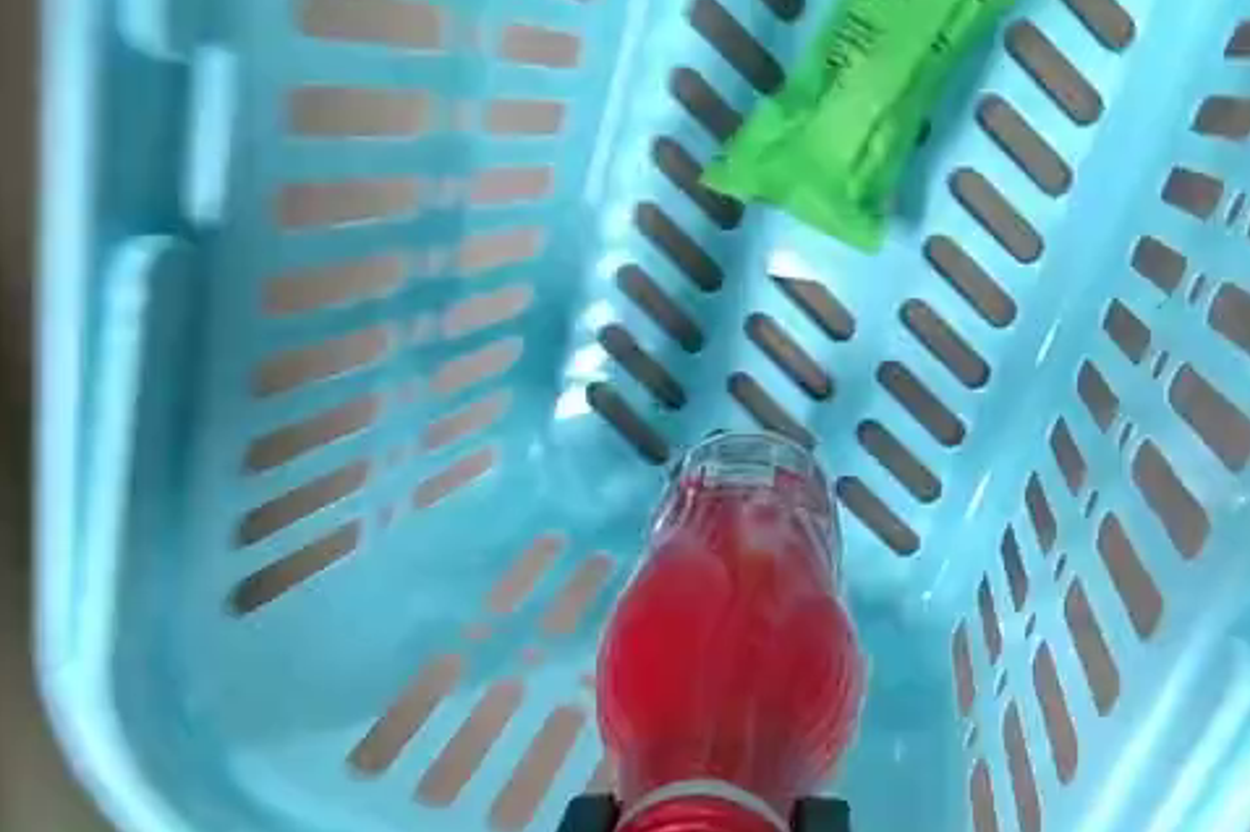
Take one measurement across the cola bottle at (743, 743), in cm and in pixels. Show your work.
True size ≈ 4.1 cm
Edges: (603, 739), (846, 746)
Size in the image = √((846 − 603)² + (746 − 739)²) = 243 px
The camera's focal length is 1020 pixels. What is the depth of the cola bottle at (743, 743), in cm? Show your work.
Depth = focal length × true size / size in the image = 1020 × 4.1 / 243 = 17.2 cm
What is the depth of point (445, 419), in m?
0.306
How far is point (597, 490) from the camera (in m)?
0.369
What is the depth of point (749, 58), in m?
0.312
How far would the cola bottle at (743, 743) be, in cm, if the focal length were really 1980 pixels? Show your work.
Depth = focal length × true size / size in the image = 1980 × 4.1 / 243 = 33.4 cm
